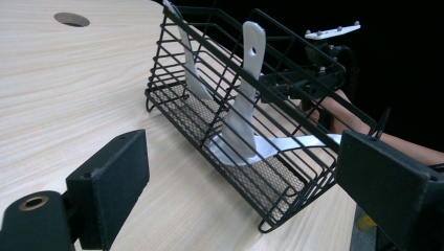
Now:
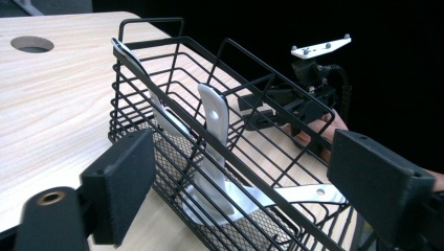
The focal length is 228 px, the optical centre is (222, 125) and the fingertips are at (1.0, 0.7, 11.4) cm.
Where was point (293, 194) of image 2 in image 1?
[307, 140]
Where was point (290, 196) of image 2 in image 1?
[304, 141]
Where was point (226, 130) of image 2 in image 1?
[260, 68]
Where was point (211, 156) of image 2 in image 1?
[243, 93]
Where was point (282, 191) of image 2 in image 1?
[298, 138]
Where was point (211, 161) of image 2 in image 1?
[243, 96]
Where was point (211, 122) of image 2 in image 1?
[248, 60]
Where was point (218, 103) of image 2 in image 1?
[259, 35]
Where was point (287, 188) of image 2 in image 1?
[301, 137]
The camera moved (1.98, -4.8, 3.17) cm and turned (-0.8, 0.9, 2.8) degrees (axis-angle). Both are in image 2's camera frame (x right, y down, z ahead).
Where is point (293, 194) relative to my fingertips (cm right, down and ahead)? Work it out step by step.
Same point in image 1: (307, 140)
Lens distortion: small
With the camera's turn undone = (307, 140) rotated by (0.8, -0.9, -2.8) degrees = (303, 133)
Parallax in y = 133 - 194 = -61 px
Pixels from centre = 133 - 125 = 8 px
Depth = (focal length * move down - pixels from centre * move ahead) / parallax = (228 * (-4.8) - 8 * 3.17) / (-61) = (-1094.4 - 25.36) / (-61) = -1119.76 / (-61) = 18.4 cm
Right of the camera = (x - centre x) * depth / focal length = (293 - 222) * 18.4 / 228 = 5.7 cm
Down from the camera = (y - centre y) * depth / focal length = (194 - 125) * 18.4 / 228 = 5.6 cm
Offset = (right, down, depth) - fingertips = (5.7, 5.6, 18.4) - (1.0, 0.7, 11.4) = (4.7, 4.9, 7.0) cm
Between the fingers? no
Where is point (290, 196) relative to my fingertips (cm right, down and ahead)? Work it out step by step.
Same point in image 1: (304, 141)
Lens distortion: small
With the camera's turn undone = (304, 141) rotated by (0.8, -0.9, -2.8) degrees = (301, 134)
Parallax in y = 134 - 196 = -62 px
Pixels from centre = 134 - 125 = 9 px
Depth = (focal length * move down - pixels from centre * move ahead) / parallax = (228 * (-4.8) - 9 * 3.17) / (-62) = (-1094.4 - 28.53) / (-62) = -1122.93 / (-62) = 18.1 cm
Right of the camera = (x - centre x) * depth / focal length = (290 - 222) * 18.1 / 228 = 5.4 cm
Down from the camera = (y - centre y) * depth / focal length = (196 - 125) * 18.1 / 228 = 5.6 cm
Offset = (right, down, depth) - fingertips = (5.4, 5.6, 18.1) - (1.0, 0.7, 11.4) = (4.4, 4.9, 6.7) cm
Between the fingers? no
